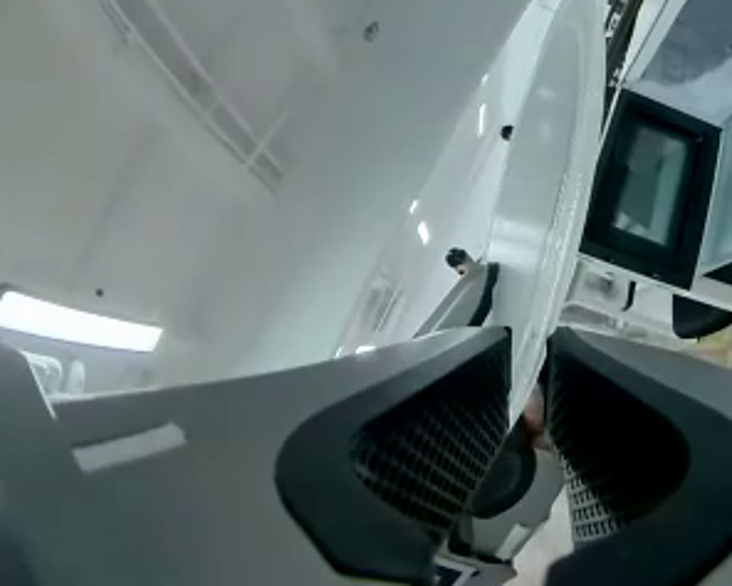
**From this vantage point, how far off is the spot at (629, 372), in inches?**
2.9

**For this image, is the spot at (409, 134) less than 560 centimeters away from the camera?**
Yes

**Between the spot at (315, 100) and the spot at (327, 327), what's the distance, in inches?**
86.2

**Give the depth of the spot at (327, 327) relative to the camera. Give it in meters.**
3.997

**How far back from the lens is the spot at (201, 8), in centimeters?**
221.6

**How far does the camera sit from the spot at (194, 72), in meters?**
2.419

